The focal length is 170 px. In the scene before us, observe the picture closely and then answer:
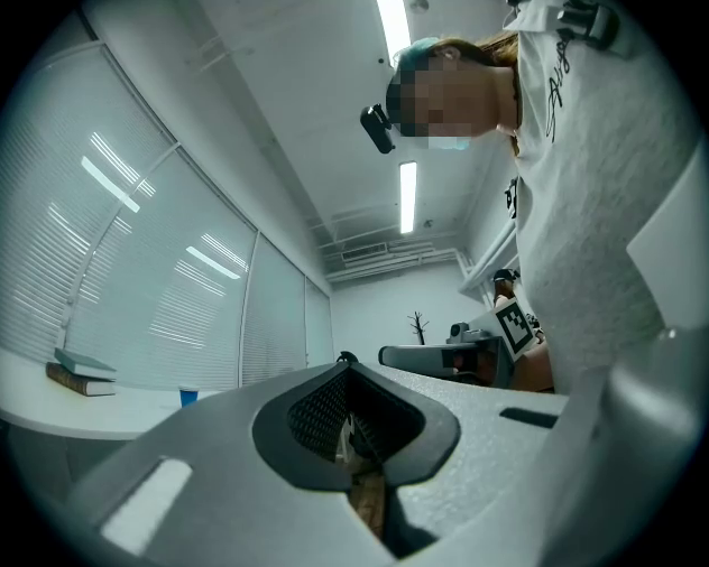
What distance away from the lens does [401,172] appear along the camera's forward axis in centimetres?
164.3

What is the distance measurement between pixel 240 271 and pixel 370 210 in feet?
7.789

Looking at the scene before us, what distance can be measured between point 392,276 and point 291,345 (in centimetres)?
266.6

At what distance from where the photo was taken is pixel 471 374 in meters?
0.144

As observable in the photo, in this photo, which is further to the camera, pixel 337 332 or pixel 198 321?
pixel 337 332

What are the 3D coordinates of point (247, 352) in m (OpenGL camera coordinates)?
(-0.840, -0.550, -1.148)

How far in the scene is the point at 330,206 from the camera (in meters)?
2.675

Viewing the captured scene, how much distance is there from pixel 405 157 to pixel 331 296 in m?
3.014

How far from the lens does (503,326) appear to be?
149 millimetres

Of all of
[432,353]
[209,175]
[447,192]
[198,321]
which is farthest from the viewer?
[447,192]

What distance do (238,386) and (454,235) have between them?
14.453 feet

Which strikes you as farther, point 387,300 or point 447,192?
point 387,300

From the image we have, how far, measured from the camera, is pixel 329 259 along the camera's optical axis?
3.760m

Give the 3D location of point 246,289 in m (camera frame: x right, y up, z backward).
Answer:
(-0.925, -0.058, -1.296)

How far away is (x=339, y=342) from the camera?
324.7 centimetres

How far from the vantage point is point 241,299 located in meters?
1.242

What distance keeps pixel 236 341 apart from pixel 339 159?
239.2 centimetres

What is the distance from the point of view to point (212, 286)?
98.1 cm

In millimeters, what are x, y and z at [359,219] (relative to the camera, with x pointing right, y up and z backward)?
(96, 1218, -3041)

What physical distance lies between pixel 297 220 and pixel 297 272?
977 millimetres

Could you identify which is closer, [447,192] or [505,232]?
[505,232]

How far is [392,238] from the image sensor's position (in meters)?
3.607

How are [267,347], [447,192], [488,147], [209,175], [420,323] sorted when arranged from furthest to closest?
[420,323] > [447,192] > [488,147] > [267,347] > [209,175]
